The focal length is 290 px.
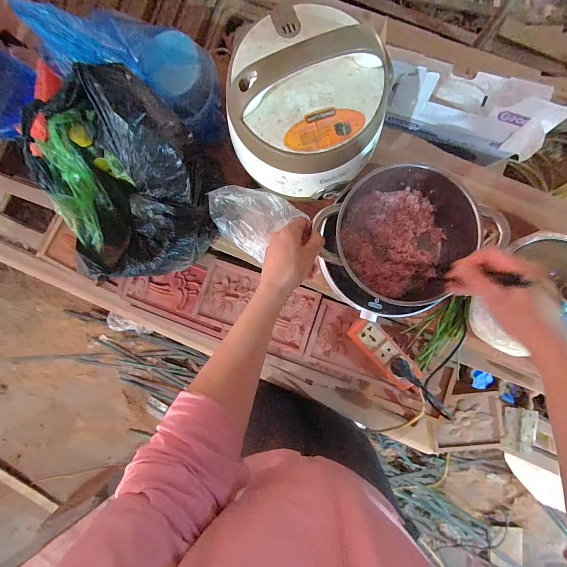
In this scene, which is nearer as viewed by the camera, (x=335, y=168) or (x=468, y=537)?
(x=335, y=168)

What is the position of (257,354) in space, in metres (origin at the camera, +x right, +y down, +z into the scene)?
(-0.031, 0.083, 0.341)

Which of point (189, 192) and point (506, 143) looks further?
point (506, 143)

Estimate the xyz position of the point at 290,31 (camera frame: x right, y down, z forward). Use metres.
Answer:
(0.009, -0.345, 0.403)

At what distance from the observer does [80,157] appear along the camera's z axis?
478 mm

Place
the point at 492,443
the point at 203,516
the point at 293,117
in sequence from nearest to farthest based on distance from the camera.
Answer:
the point at 203,516
the point at 293,117
the point at 492,443

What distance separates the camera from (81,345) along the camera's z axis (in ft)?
4.63

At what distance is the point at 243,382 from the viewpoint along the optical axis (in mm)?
326

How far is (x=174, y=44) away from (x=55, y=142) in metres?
0.27

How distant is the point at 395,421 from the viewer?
0.79 m

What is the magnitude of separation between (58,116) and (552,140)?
1.79 metres

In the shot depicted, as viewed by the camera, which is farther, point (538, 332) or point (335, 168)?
point (335, 168)

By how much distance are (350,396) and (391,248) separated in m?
0.47

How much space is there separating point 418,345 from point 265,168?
0.47m

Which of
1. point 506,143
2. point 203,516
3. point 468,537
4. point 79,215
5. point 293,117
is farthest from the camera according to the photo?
point 468,537

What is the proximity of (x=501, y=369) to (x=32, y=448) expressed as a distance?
1.98 meters

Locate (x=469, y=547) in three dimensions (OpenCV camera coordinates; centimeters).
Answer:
(79.2, 112.5, 125.1)

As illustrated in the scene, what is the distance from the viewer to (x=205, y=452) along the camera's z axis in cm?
28.1

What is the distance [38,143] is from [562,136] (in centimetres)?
182.0

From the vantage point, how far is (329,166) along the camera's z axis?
1.410 ft

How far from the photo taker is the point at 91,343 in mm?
1412

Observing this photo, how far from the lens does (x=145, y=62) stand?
1.637 ft

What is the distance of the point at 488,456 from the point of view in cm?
125.9
